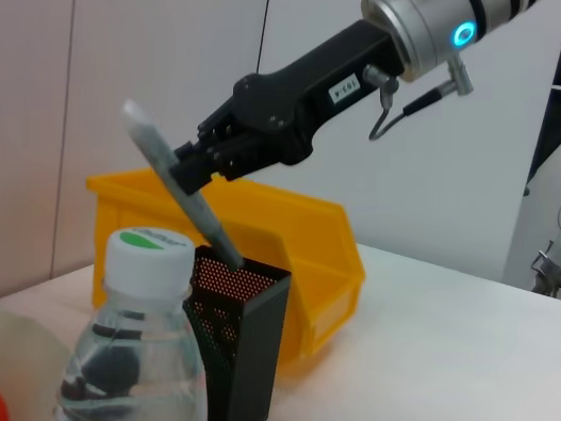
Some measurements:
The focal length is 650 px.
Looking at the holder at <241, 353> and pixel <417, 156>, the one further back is pixel <417, 156>.
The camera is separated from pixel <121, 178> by 57 cm.
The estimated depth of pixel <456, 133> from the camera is 87 cm.
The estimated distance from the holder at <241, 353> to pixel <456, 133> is 59 cm.
